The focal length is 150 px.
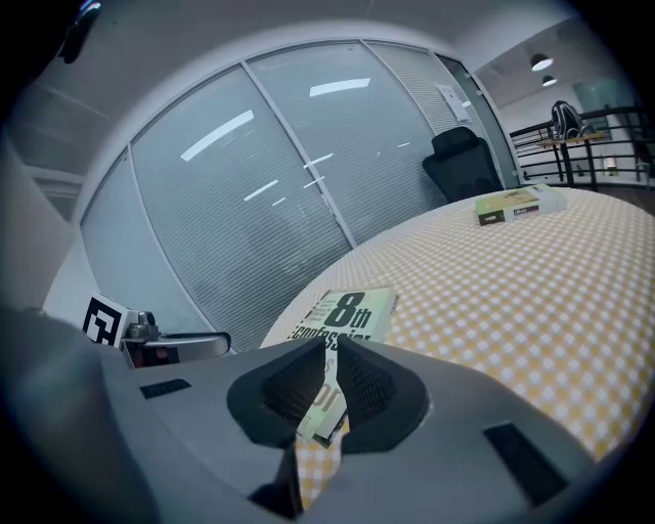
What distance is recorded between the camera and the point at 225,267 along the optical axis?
0.822 metres

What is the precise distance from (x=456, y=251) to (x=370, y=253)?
0.309 metres

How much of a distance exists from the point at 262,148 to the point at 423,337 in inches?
42.50

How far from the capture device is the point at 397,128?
0.863 m

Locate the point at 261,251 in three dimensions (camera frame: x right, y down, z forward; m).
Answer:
(-0.390, -0.053, 0.851)

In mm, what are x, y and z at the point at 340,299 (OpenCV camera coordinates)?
(23, 79, 309)

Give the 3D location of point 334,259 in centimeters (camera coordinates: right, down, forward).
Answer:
(3.1, -0.6, 94.2)

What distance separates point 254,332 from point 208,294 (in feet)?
1.266

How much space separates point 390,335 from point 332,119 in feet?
3.823

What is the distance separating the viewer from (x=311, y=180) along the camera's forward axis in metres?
0.840

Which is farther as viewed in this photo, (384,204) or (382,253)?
(384,204)

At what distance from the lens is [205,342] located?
0.449 ft

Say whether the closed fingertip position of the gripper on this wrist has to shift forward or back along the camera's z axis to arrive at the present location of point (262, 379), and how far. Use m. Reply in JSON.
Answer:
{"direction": "back", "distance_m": 0.053}

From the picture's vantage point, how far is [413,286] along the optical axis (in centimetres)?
27.3

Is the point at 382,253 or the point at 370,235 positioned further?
the point at 370,235

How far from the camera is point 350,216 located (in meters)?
0.916

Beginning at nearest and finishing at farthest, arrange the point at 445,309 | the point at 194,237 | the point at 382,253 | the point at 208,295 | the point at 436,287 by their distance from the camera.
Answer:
the point at 445,309 < the point at 436,287 < the point at 382,253 < the point at 194,237 < the point at 208,295

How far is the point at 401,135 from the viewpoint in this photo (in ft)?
2.877

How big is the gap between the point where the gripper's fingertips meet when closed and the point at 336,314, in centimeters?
16.8

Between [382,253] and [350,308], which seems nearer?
[350,308]

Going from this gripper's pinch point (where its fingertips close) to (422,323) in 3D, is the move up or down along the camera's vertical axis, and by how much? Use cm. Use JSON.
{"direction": "down", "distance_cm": 3.7}

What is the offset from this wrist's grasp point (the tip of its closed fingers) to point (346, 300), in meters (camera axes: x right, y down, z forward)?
(0.040, 0.025, 0.187)

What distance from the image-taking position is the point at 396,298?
0.890ft

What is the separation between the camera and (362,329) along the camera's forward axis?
0.202m

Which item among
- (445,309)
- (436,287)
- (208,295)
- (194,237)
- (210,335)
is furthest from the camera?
(208,295)

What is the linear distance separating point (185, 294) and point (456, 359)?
1.261 m

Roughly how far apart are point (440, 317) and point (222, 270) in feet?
3.338
